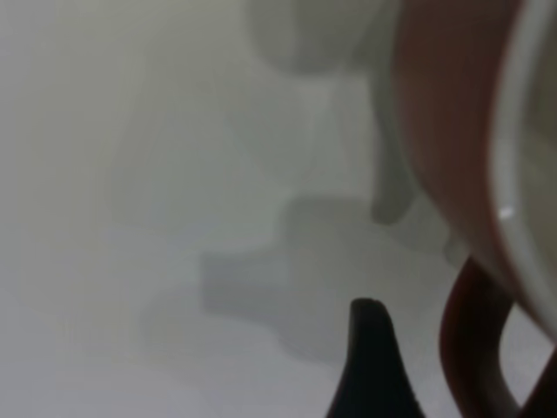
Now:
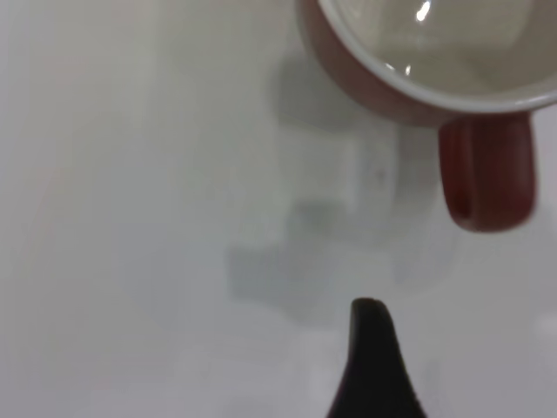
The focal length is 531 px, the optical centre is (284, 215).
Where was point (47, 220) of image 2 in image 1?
out of view
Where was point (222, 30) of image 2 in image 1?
out of view
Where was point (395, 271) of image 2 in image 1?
out of view
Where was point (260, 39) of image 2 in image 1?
out of view
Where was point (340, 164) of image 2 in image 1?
out of view
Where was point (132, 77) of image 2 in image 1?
out of view
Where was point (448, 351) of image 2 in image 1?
out of view
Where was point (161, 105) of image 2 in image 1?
out of view
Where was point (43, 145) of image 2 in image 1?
out of view
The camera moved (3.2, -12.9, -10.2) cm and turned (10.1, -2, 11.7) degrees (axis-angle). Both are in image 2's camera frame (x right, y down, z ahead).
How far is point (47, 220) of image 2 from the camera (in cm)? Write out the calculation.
Same point in image 1: out of view, so can't triangulate
Estimated depth ≈ 25.5 cm
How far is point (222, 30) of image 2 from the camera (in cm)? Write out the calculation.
Same point in image 1: out of view, so can't triangulate
Estimated depth ≈ 22.4 cm
